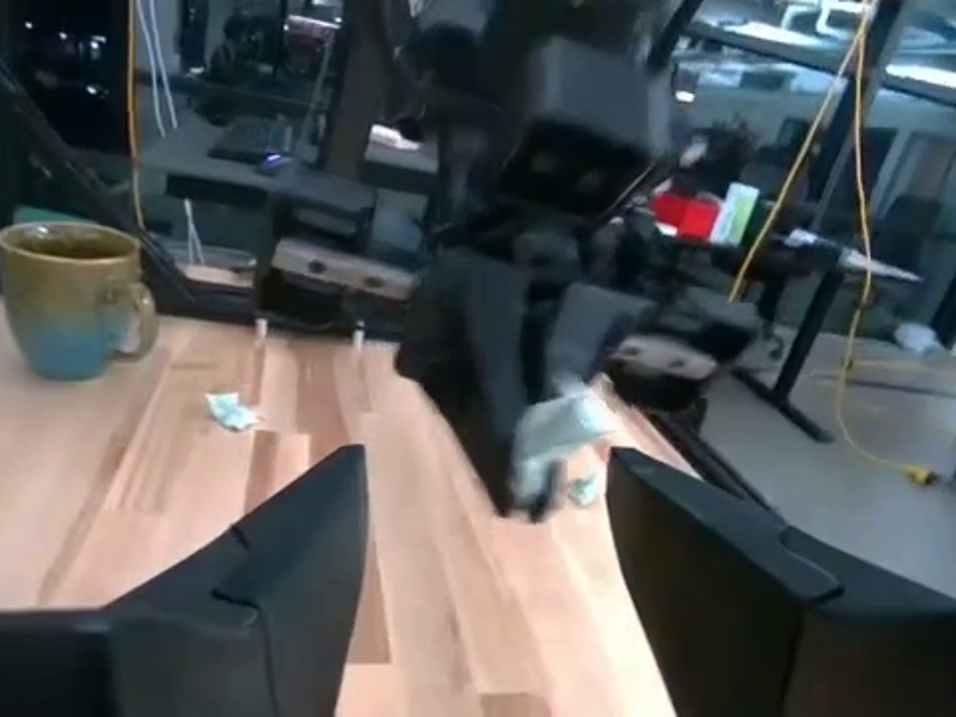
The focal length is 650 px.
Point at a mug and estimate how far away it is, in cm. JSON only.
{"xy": [76, 295], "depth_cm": 48.9}
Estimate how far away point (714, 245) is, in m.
2.533
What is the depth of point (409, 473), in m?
0.513
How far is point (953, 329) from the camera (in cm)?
452.3
